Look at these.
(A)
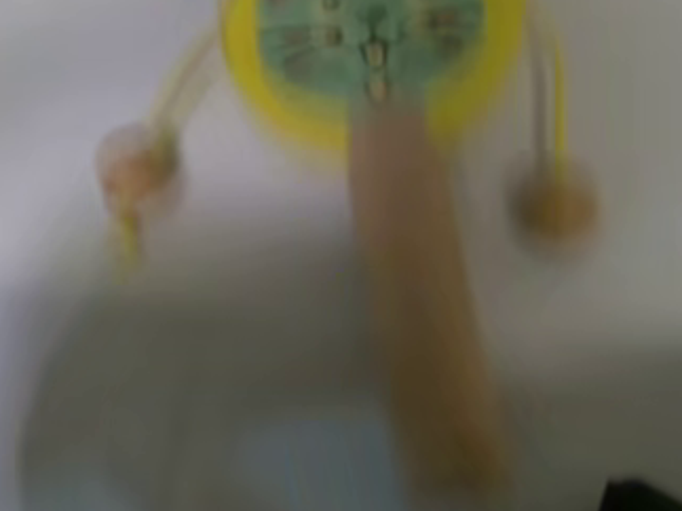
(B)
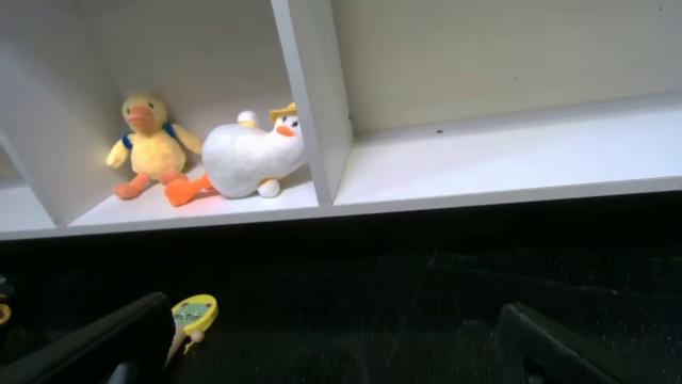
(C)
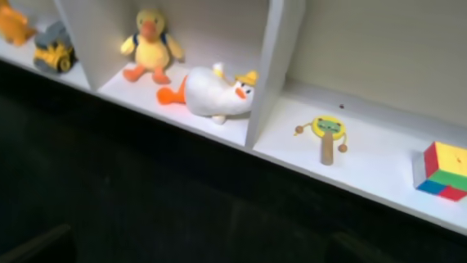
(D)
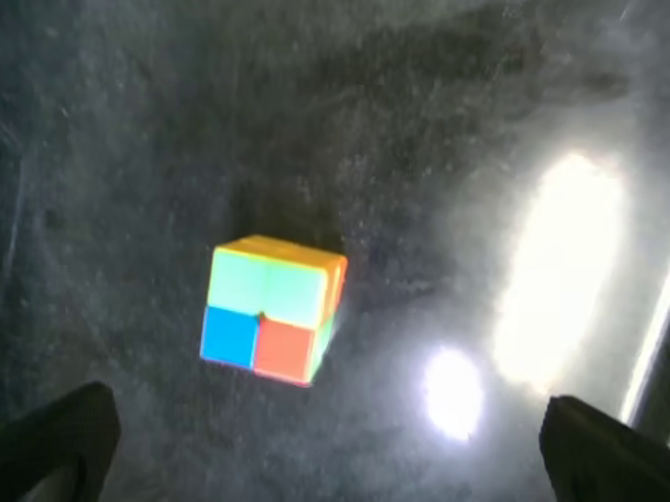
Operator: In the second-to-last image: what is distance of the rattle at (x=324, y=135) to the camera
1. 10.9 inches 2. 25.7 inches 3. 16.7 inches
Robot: 3
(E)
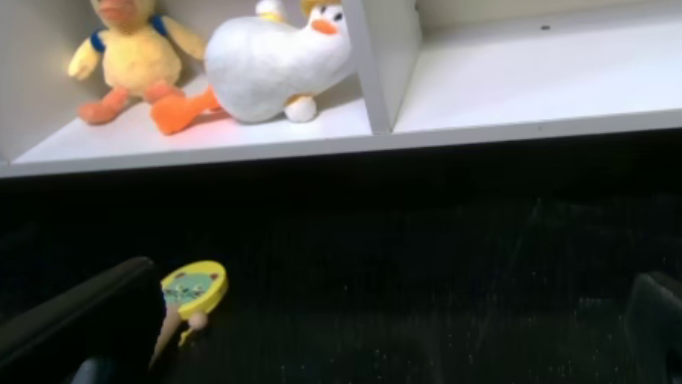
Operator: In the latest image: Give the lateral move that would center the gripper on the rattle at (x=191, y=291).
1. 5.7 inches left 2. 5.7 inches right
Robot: 1
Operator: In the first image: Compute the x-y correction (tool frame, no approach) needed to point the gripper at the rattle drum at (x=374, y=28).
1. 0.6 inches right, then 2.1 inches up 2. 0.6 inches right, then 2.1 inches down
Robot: 1
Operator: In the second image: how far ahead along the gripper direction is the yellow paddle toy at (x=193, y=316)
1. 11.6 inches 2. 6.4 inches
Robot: 2
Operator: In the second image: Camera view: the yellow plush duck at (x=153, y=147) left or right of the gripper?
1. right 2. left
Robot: 2
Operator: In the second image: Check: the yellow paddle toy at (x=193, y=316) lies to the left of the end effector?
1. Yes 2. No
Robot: 1
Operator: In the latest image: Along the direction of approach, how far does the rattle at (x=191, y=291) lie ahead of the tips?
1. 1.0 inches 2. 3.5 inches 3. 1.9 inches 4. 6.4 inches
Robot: 4
